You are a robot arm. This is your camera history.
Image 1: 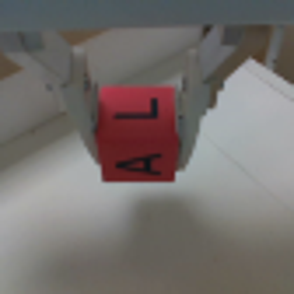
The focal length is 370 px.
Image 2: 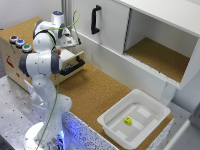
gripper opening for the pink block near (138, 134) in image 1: 37 mm.
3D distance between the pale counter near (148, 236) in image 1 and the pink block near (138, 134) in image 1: 81 mm.
